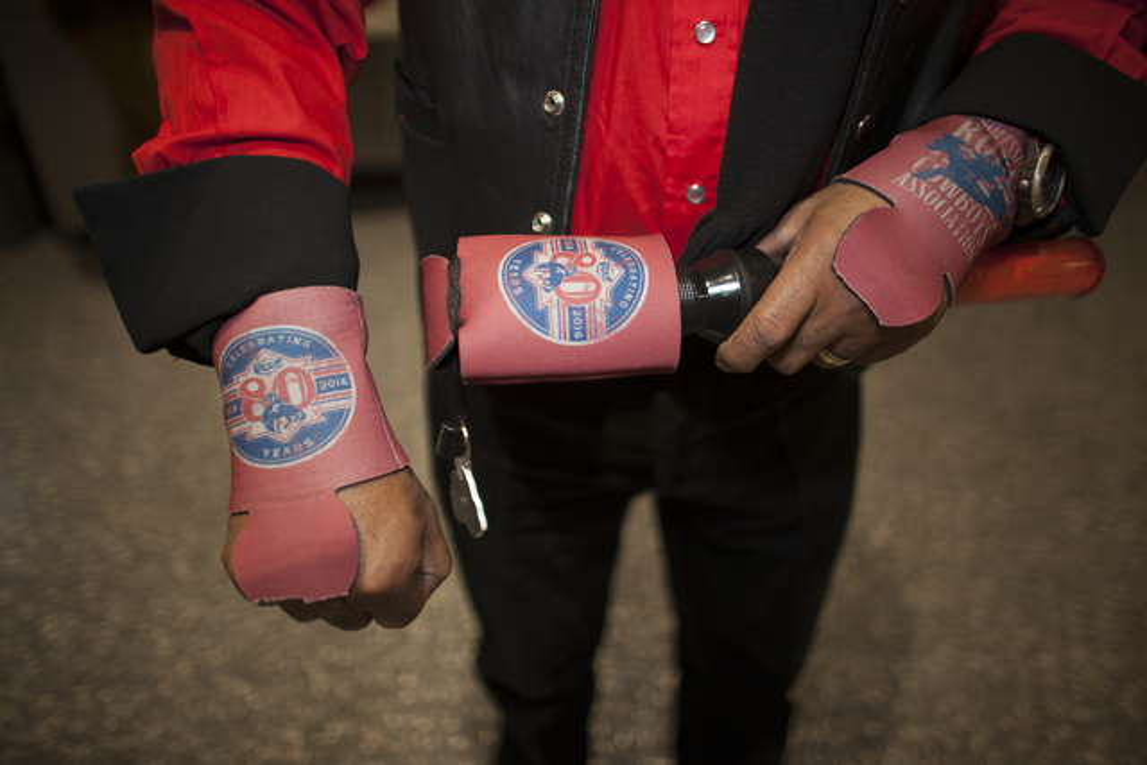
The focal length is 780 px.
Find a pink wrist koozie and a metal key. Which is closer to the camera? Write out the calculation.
Pink wrist koozie: pixel (300, 438), depth ≈ 36.5 cm
Metal key: pixel (465, 488), depth ≈ 43.5 cm
Compare the depths: 36.5 < 43.5
Answer: pink wrist koozie
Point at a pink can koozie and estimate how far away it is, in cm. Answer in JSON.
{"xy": [556, 309], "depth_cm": 37.6}
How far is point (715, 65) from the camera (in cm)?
41.2
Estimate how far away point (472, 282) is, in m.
0.377
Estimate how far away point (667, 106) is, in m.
0.422
